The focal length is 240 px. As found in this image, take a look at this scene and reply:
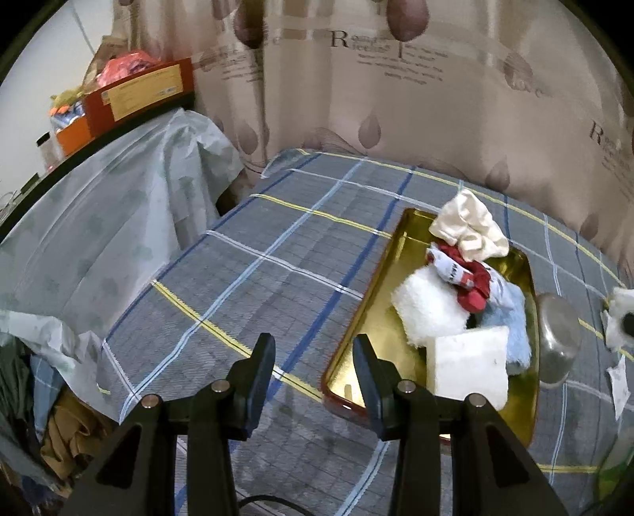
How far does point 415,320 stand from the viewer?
0.196 m

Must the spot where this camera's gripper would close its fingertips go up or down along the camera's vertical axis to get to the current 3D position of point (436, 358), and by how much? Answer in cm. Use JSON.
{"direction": "down", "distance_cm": 2.5}

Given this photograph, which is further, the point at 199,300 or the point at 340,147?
the point at 340,147

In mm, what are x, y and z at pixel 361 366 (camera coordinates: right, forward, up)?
(21, 99, -40)

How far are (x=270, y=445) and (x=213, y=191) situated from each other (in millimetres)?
808

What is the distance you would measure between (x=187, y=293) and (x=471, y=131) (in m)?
0.532

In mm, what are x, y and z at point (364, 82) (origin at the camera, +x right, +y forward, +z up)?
(105, 369, 383)

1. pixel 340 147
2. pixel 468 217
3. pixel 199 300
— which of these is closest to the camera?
pixel 468 217

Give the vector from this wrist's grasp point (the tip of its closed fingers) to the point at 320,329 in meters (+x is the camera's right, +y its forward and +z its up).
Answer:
(0.008, 0.095, -0.018)

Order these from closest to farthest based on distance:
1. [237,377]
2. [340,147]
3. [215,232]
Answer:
[237,377] → [215,232] → [340,147]

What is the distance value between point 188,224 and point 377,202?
2.004ft

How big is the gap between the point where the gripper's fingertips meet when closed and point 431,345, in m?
0.093

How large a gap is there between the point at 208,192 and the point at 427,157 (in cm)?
66.7

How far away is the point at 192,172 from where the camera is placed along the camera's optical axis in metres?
0.634

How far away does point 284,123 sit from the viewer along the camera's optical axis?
46.2 centimetres

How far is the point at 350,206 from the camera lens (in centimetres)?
36.0

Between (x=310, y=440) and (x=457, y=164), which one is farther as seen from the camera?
(x=457, y=164)

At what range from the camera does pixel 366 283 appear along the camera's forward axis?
26.0 centimetres

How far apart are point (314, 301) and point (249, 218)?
0.587 feet

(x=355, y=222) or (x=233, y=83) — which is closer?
(x=355, y=222)

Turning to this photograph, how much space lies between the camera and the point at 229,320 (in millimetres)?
234

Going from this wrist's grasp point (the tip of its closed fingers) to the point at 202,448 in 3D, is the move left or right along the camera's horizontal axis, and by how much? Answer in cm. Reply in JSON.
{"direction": "left", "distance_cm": 2.9}

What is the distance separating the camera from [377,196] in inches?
14.75

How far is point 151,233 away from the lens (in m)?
0.579

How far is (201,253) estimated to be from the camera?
301 millimetres

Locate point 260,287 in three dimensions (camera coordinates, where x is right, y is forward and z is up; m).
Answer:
(-0.057, 0.261, -0.015)

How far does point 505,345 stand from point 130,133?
0.823 meters
